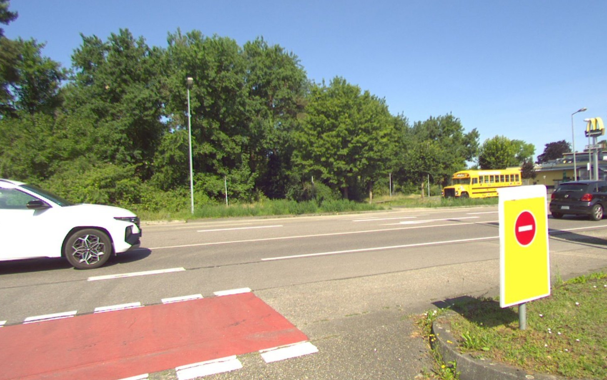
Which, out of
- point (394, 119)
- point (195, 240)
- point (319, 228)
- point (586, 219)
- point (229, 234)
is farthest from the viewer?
point (394, 119)

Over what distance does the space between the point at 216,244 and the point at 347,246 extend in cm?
304

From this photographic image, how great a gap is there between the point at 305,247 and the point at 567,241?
5813mm

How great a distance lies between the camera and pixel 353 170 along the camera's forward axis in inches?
1151

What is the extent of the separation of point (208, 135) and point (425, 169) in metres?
23.9

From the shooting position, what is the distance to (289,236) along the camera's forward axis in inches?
424

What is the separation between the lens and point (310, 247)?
28.6ft

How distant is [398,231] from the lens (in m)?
11.5

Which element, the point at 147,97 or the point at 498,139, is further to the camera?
the point at 498,139

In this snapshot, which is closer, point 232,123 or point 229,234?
point 229,234

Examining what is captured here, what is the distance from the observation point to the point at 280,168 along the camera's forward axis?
41.6 m

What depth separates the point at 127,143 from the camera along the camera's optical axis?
3342 centimetres

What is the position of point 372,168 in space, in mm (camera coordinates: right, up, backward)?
(5387, 1663, -32145)

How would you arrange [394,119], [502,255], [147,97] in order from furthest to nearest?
[394,119]
[147,97]
[502,255]

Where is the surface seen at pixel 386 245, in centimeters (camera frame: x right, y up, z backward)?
(176, -115, -876)

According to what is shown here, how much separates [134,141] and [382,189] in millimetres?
42308

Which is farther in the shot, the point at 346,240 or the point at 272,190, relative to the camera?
the point at 272,190

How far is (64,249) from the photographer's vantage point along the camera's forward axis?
7724mm

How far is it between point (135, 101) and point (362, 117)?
15.7 metres

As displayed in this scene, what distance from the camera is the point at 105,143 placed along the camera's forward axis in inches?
1129

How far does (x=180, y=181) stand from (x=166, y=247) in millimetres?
25788

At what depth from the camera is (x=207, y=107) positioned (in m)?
30.8

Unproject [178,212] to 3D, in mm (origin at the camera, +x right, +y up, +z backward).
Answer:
(-8084, -1419, -27573)
